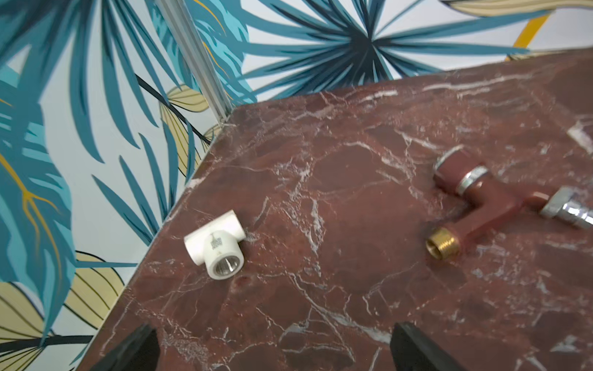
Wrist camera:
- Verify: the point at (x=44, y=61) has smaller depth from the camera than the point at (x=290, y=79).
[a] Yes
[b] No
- [a]
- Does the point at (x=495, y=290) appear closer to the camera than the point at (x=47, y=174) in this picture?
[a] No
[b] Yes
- [b]
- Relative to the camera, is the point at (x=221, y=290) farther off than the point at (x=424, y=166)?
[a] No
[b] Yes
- [a]
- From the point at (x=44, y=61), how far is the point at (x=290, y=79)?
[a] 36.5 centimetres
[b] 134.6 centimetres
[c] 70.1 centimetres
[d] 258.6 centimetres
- [a]
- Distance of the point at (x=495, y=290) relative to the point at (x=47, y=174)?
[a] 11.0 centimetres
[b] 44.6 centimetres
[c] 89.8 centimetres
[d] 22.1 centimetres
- [b]
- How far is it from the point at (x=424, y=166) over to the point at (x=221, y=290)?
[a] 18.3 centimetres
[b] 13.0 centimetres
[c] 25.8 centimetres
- [c]
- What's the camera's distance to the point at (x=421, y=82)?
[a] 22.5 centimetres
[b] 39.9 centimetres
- [b]
